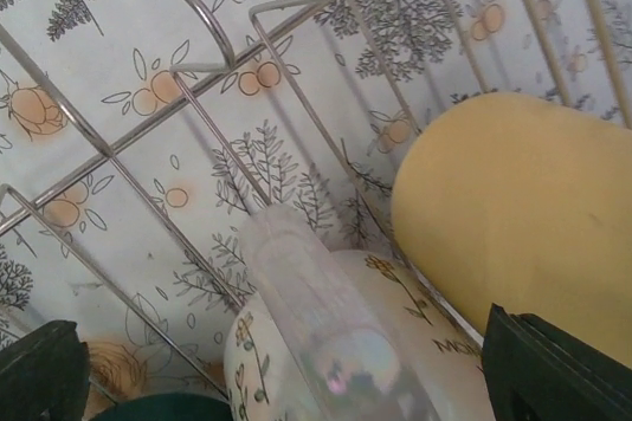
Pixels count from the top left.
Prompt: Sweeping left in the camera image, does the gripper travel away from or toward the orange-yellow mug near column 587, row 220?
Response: away from

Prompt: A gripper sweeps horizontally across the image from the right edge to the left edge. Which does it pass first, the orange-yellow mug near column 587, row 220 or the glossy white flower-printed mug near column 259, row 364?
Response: the orange-yellow mug

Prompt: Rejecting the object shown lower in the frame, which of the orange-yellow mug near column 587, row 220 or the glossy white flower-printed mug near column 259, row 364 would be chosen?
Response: the orange-yellow mug

